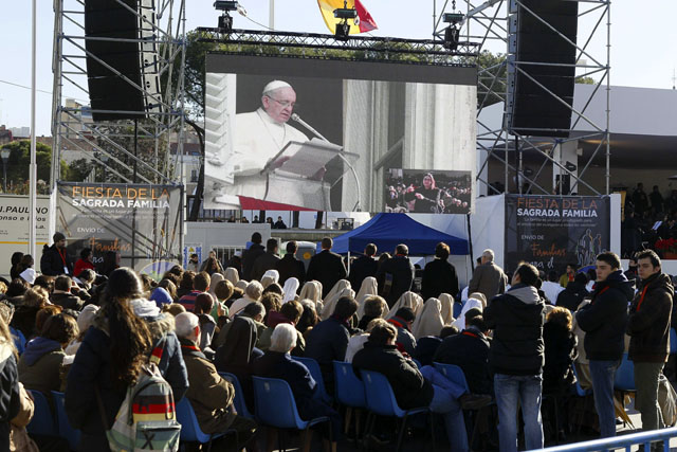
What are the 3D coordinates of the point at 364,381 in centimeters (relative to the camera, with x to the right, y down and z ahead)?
(20, 120, 729)

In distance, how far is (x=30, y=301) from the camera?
24.2ft

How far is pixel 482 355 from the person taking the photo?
7664 mm

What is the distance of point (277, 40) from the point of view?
19.1 metres

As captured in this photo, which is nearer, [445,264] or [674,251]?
[445,264]

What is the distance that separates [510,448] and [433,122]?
42.6 ft

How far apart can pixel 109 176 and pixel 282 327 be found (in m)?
38.5

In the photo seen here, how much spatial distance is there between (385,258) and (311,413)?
5.64m

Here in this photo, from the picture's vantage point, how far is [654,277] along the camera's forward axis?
7.43 meters

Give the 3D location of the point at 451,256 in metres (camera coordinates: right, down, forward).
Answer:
(2.31, 0.63, 19.31)

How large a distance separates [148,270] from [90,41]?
4251mm

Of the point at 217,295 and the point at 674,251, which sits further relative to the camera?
the point at 674,251

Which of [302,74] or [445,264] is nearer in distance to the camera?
[445,264]

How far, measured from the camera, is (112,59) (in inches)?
662

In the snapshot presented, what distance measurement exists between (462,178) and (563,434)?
11251mm

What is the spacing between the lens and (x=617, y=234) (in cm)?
1859

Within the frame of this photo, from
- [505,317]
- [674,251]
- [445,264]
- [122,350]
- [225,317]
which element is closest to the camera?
[122,350]

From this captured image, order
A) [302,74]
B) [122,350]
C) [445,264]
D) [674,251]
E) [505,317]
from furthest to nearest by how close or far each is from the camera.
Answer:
[674,251], [302,74], [445,264], [505,317], [122,350]

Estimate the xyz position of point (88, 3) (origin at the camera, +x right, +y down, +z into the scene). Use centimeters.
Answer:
(-438, -389, 1652)

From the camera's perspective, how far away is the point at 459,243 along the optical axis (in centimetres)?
1889

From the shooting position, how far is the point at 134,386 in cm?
423

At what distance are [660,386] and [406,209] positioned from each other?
11169 millimetres

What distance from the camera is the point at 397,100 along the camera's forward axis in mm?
19266
